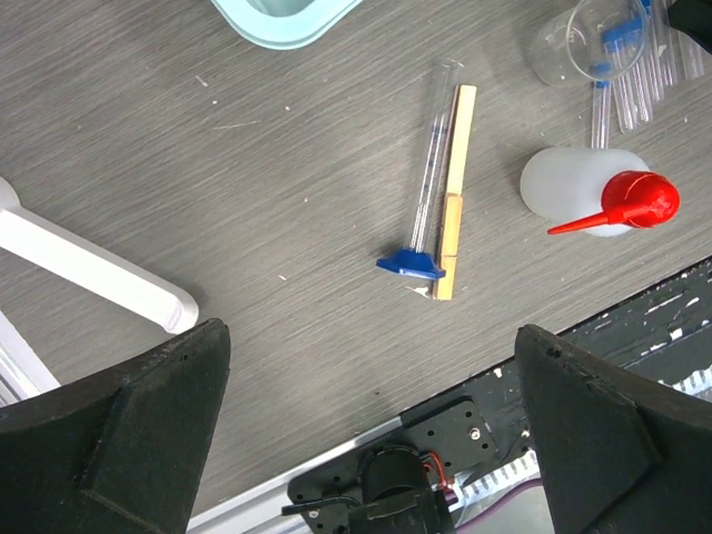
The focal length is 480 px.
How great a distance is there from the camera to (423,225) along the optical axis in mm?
393

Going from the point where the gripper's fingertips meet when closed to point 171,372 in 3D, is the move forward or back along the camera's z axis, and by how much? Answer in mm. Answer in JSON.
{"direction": "back", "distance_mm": 41}

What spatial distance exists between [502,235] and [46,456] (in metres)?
0.39

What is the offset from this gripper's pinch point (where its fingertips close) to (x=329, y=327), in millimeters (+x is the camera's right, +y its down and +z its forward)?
(-27, 35, 280)

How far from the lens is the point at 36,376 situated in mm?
432

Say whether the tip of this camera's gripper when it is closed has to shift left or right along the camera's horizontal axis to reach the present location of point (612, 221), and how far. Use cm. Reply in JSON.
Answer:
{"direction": "right", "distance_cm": 14.4}

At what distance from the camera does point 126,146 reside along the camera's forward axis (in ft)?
1.26

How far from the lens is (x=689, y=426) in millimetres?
65

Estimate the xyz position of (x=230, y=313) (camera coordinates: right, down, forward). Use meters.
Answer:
(-0.108, 0.040, 0.422)

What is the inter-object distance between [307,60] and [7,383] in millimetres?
386

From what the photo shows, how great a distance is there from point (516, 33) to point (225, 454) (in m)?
0.45

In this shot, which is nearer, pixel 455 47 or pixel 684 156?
pixel 455 47

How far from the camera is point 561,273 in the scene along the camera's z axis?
16.74 inches

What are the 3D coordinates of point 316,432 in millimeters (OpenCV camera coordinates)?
(-37, 156, 456)

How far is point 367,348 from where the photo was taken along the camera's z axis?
436 mm

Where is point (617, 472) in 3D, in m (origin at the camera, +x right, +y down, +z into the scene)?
(0.047, 0.037, 0.083)

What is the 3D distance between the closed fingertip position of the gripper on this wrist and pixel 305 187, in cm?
26.5

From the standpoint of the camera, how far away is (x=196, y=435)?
4.84 inches

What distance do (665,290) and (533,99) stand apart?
221 mm

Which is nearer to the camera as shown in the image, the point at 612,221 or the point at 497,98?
the point at 612,221

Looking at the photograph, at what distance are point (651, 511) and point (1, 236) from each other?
441 mm

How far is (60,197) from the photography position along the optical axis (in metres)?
0.39

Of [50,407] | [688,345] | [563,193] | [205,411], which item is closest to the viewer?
[50,407]

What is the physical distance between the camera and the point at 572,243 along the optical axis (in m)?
0.42

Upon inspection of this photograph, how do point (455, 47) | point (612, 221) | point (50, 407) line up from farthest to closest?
1. point (455, 47)
2. point (612, 221)
3. point (50, 407)

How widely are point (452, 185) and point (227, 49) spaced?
203 millimetres
